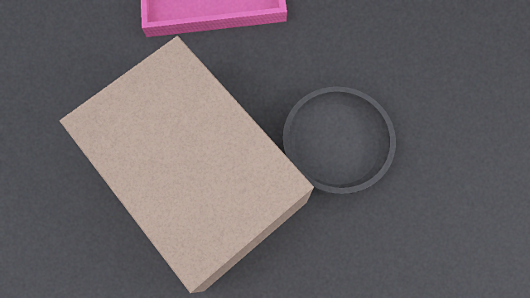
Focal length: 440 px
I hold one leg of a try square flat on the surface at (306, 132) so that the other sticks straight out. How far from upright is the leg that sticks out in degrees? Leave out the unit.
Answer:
0
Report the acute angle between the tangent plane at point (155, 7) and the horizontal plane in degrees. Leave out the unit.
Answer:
0
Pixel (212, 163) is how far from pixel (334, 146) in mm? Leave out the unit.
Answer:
90
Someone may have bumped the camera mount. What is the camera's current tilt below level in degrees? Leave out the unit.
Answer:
73
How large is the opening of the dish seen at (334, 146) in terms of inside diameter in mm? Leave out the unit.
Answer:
64
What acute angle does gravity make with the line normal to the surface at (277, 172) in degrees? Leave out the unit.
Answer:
0
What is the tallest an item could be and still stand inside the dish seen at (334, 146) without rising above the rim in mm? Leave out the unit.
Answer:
11
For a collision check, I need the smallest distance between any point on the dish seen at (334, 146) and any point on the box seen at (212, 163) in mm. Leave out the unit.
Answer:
5
